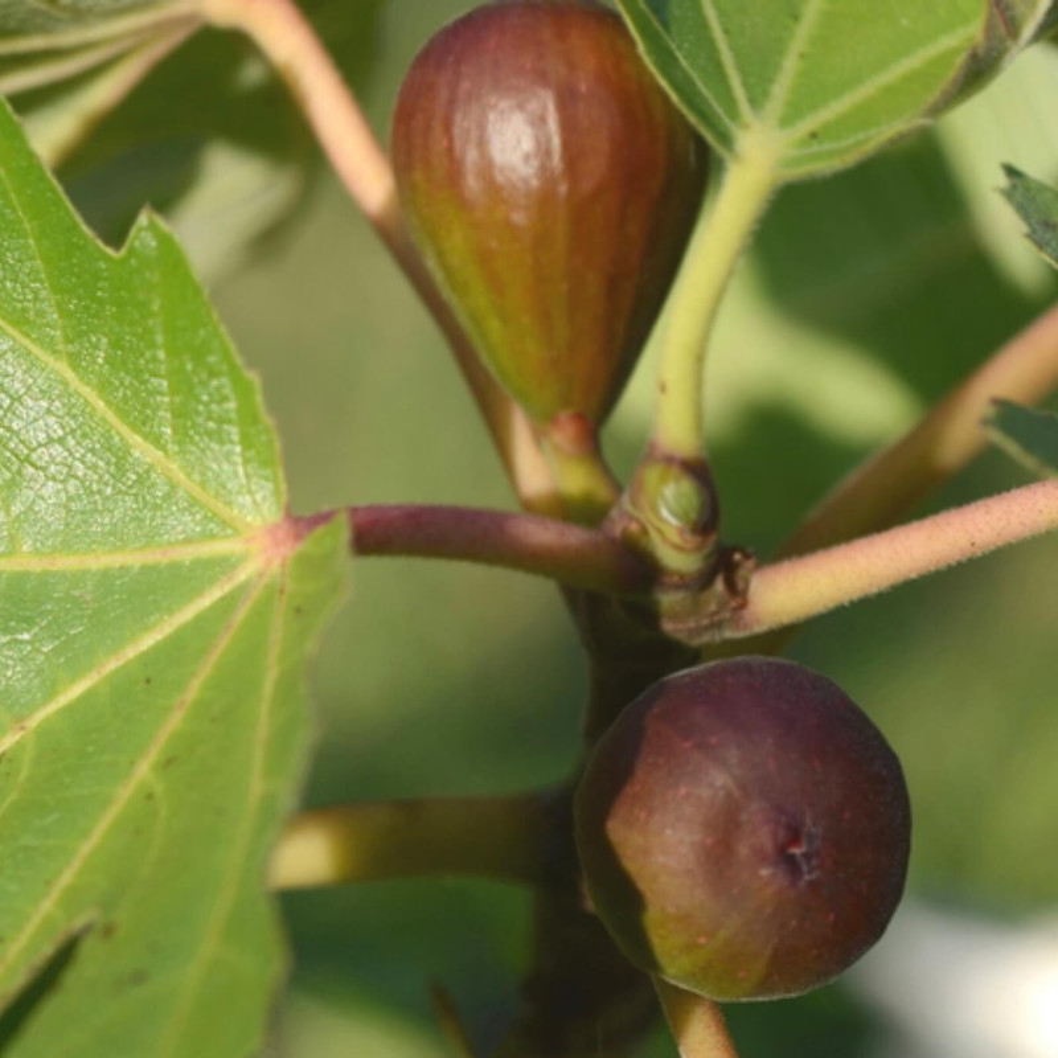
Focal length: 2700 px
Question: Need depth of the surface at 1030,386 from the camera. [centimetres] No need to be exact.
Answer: Roughly 37 centimetres.

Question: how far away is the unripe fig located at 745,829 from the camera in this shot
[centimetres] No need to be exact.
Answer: Roughly 30 centimetres.

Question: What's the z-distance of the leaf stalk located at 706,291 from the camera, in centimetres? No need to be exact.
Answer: Roughly 35 centimetres.

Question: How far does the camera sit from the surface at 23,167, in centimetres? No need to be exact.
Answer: Roughly 33 centimetres.

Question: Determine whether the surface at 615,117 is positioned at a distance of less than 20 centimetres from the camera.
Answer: No.

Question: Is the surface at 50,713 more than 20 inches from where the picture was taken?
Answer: No.

